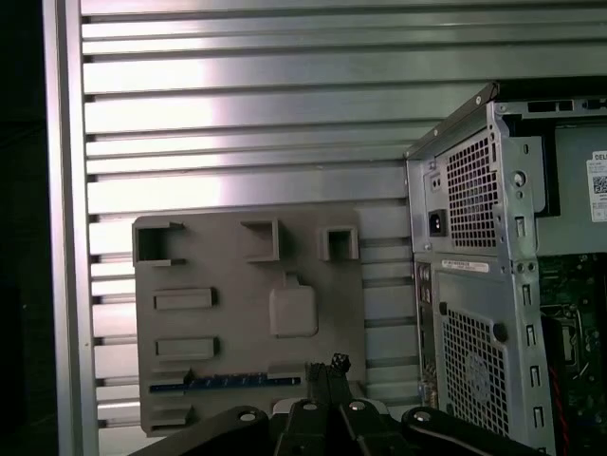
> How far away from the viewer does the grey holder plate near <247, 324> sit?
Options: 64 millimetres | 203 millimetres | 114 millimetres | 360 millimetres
360 millimetres
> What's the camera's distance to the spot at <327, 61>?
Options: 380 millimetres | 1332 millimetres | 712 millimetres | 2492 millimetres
380 millimetres
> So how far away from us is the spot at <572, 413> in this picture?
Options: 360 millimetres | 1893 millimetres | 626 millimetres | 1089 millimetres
360 millimetres
